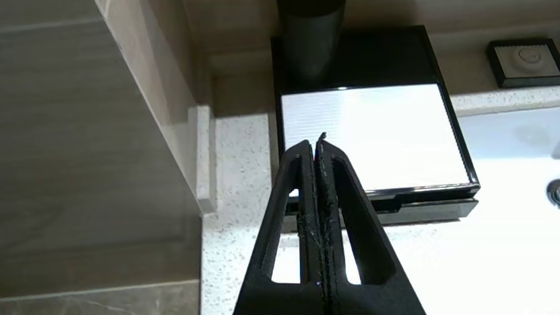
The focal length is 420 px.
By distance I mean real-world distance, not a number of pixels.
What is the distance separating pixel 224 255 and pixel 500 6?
0.512 meters

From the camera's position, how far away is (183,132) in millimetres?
462

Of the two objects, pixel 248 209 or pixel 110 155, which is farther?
pixel 248 209

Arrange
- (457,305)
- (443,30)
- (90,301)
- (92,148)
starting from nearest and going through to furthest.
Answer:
(92,148), (457,305), (443,30), (90,301)

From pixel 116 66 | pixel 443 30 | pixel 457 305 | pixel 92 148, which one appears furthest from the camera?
pixel 443 30

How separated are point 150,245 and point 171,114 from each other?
260 millimetres

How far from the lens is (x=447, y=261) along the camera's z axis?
47.2cm

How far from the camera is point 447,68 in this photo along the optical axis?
0.632 m

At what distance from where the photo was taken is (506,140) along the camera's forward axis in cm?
65.2

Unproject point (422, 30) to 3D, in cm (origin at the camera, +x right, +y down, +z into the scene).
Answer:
(20.0, -17.8, 59.1)

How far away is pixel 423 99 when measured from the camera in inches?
20.39

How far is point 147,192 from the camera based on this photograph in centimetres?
46.4

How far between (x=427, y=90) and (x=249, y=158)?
9.71 inches

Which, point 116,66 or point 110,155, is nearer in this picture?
point 116,66

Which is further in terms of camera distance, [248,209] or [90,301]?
[90,301]

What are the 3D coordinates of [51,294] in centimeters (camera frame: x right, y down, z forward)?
(-41.5, 24.8, 73.5)

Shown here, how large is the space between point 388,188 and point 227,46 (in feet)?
1.043

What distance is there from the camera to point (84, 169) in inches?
16.29

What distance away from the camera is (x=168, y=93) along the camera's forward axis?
408 mm

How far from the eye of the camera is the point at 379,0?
1.885 ft

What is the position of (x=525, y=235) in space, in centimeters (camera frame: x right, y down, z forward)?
(37.6, 12.0, 63.1)

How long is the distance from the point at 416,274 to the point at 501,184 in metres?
0.313

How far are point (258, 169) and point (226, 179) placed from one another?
0.145 ft
